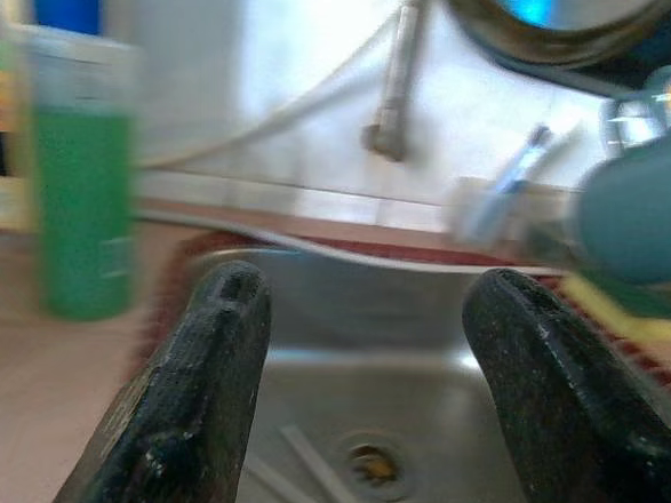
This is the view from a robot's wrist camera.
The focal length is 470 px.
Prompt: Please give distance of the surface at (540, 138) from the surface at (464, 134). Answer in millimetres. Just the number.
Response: 98

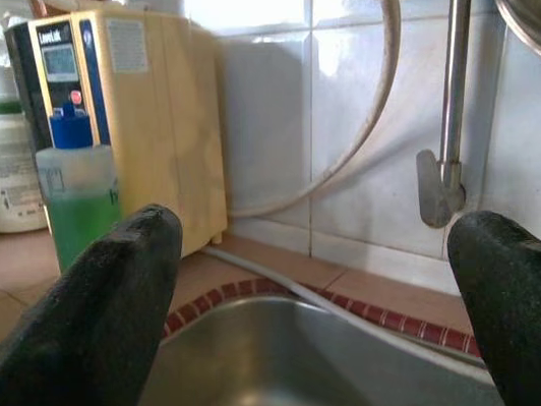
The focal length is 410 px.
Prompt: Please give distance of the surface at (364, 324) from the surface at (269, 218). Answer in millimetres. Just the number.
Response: 209

